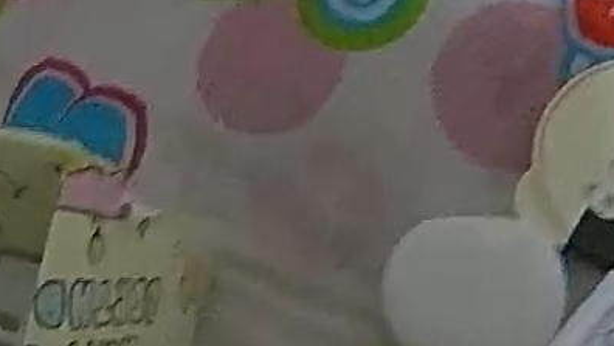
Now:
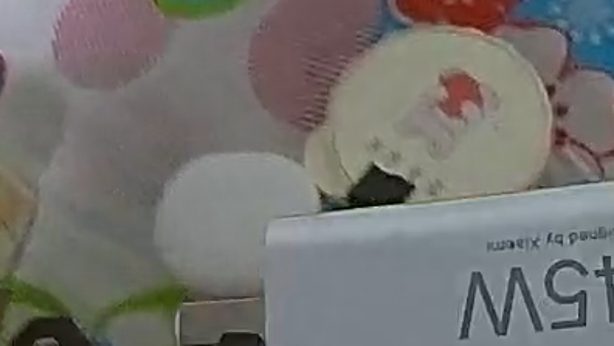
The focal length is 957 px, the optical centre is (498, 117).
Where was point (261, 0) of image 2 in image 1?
[431, 28]
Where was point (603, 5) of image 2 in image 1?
out of view
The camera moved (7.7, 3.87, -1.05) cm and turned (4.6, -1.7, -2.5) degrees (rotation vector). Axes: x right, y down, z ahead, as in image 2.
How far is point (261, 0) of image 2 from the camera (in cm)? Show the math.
Same point in image 1: (431, 28)
Lens distortion: too large to triangulate
Depth by eye ≈ 35.3 cm
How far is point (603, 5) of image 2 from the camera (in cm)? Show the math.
Same point in image 1: out of view, so can't triangulate
Depth by eye ≈ 34.7 cm
